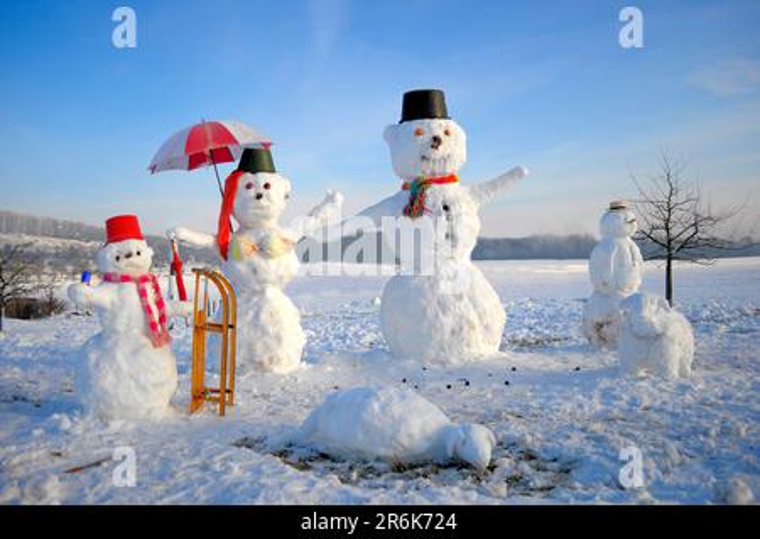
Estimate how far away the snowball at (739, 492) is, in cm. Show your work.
Endpoints: (717, 493), (754, 493)
True size: about 21.2 cm
Size in the image = 754 - 717 = 37 px
Focal length: about 580 px
Distance from the camera = focal length * true size / size in the image = 580 * 21.2 / 37 = 332.3 cm
